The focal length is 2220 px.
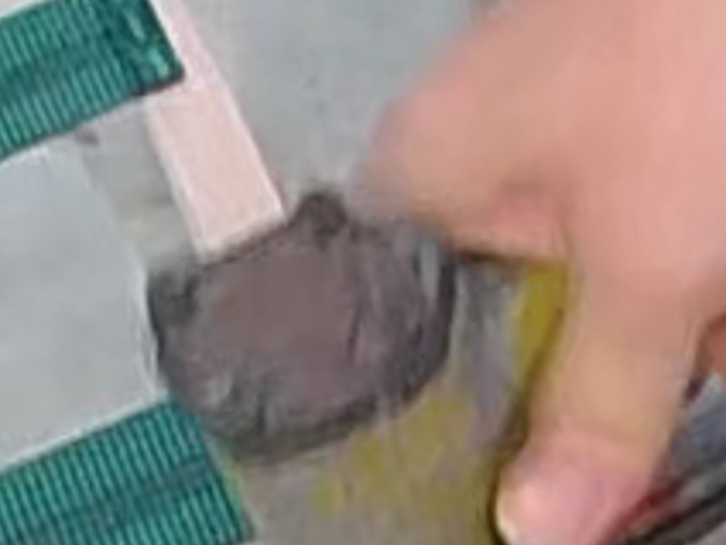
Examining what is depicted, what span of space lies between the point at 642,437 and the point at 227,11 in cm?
80.8

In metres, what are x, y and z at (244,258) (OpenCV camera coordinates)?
(-0.021, -0.002, 0.394)

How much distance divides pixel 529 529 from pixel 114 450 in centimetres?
17.6

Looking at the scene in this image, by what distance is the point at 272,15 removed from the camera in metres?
1.173

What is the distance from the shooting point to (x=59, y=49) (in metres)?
0.621

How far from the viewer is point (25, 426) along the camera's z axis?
3.581 ft

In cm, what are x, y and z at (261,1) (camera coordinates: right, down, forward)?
(-5.3, -14.3, 117.7)

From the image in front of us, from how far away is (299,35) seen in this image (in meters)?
1.165

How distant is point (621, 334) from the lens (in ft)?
1.270

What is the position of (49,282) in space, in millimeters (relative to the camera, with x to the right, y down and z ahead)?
(-150, 5, 1080)

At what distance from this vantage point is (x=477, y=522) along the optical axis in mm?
418

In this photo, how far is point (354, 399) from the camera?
1.235 ft

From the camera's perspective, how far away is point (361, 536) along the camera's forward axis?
0.407 metres

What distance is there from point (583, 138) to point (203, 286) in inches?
2.85

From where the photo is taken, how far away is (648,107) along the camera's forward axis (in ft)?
1.230
